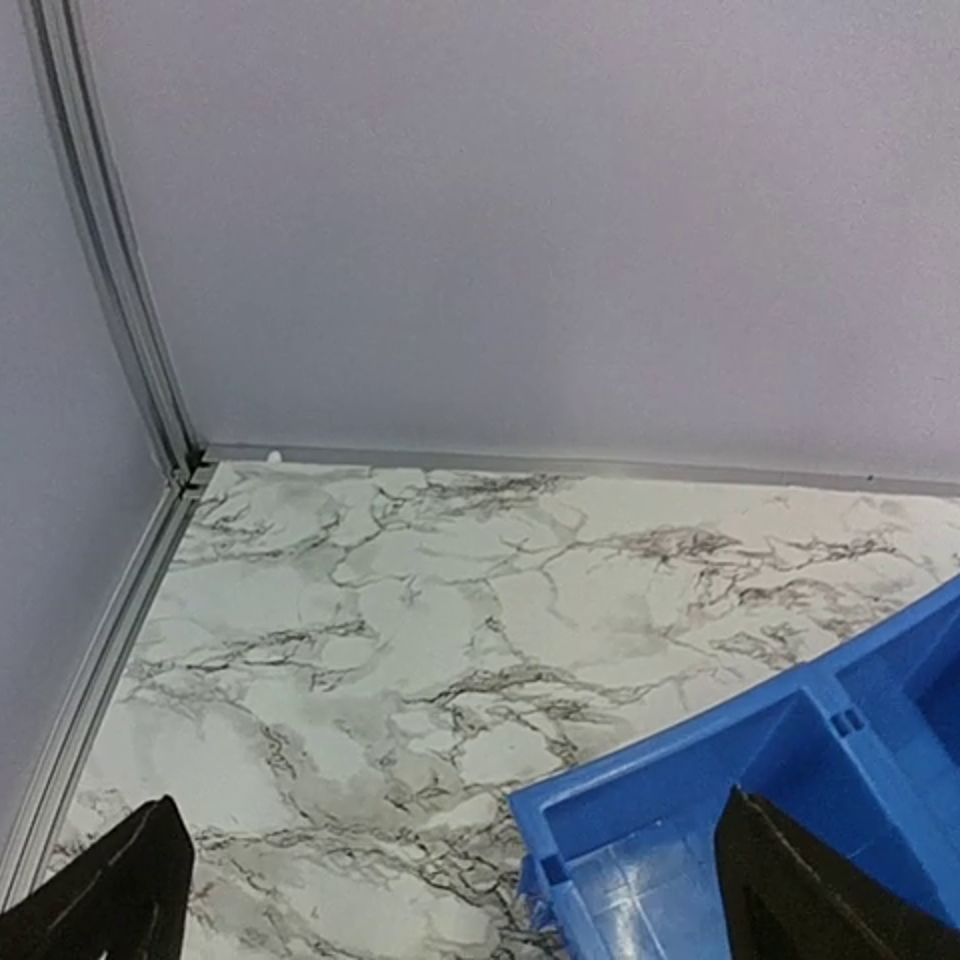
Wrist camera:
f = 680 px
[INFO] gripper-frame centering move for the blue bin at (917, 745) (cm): right by 30.2 / down by 20.3
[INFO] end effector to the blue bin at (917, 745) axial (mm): 182
